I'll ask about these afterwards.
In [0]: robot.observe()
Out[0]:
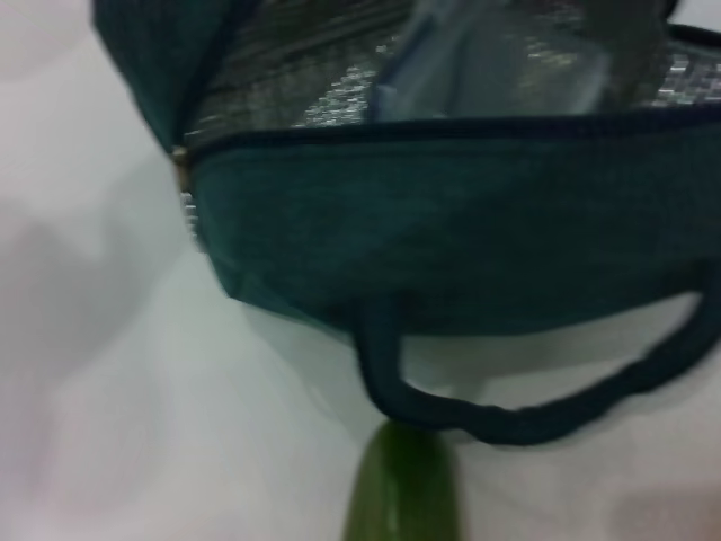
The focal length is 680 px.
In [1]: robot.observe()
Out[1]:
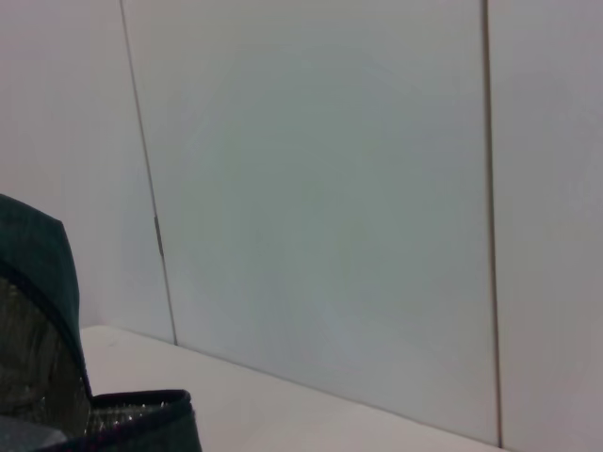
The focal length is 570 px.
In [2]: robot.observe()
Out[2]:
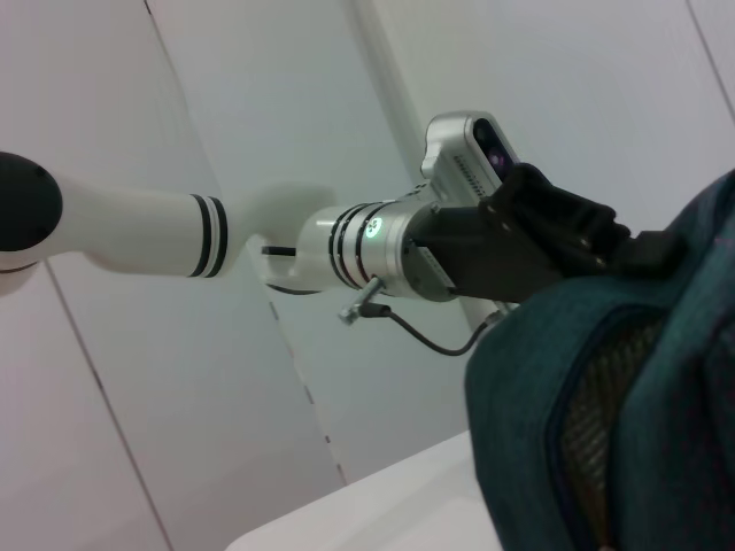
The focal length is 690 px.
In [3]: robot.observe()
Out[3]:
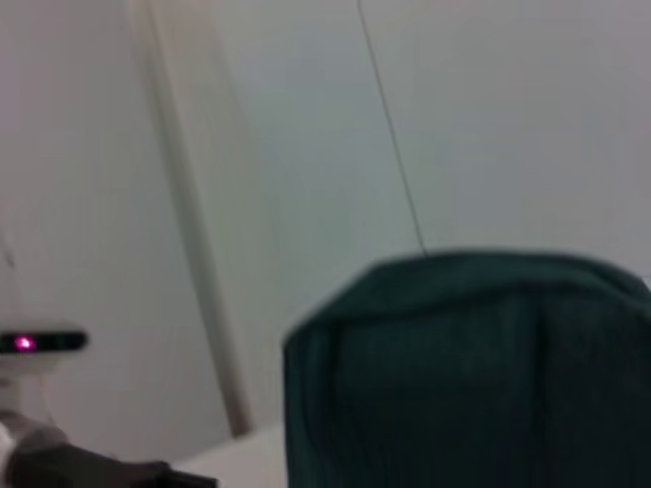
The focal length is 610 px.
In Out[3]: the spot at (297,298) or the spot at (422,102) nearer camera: the spot at (422,102)
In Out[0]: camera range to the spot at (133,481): 30.9 cm
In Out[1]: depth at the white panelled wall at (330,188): 43.4 cm
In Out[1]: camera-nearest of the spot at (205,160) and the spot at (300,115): the spot at (300,115)
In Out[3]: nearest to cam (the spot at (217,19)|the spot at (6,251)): the spot at (217,19)
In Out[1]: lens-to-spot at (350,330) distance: 45.6 cm
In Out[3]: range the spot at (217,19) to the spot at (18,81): 54.6 cm
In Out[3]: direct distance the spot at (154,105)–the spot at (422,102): 85.3 cm
